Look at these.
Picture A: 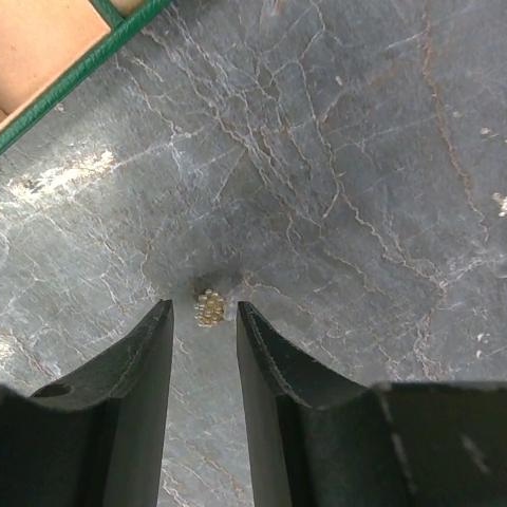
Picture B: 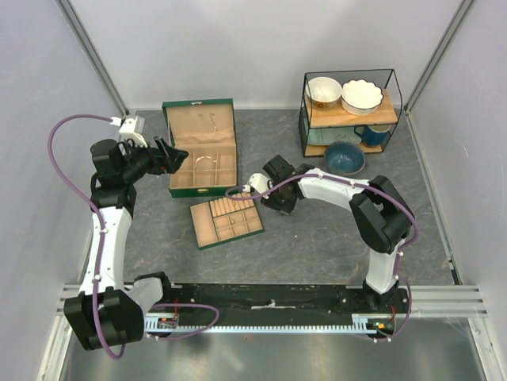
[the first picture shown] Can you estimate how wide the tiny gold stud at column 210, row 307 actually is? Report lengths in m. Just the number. 0.012
